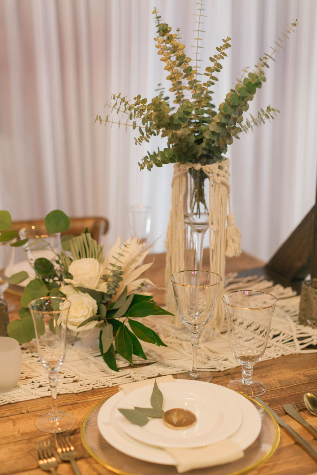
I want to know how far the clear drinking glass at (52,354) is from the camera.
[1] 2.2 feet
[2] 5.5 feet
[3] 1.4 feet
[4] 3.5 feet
4

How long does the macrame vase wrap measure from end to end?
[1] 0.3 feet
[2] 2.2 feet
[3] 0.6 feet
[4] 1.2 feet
4

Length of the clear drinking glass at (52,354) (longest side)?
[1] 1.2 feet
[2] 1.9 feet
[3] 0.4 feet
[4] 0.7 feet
4

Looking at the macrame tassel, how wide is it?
0.1 feet

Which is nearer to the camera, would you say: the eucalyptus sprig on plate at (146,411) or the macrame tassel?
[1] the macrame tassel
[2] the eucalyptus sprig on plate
2

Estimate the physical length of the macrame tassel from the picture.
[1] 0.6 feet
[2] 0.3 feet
2

